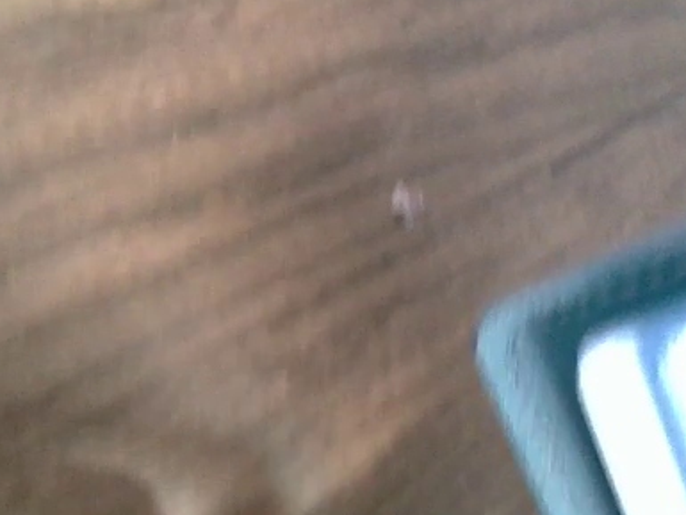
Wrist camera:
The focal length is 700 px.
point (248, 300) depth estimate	11 centimeters
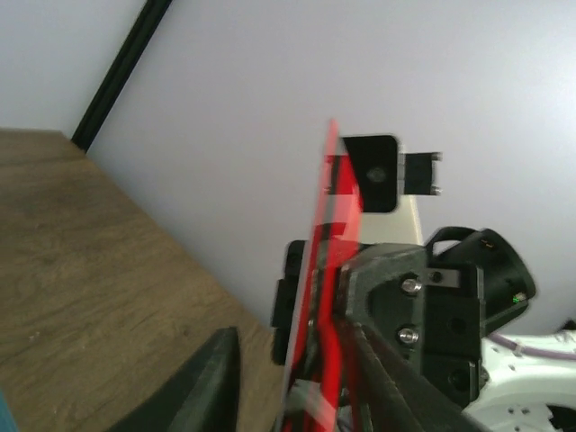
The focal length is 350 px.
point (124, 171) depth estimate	81 centimeters
